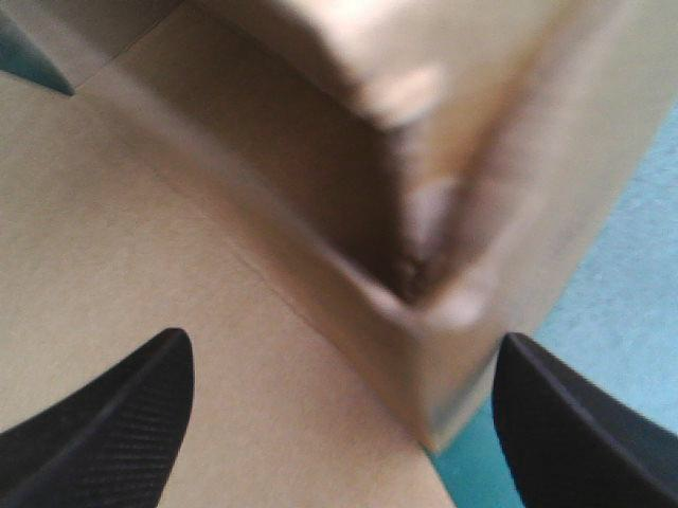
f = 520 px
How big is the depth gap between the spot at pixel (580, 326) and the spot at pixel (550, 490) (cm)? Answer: about 12.0 centimeters
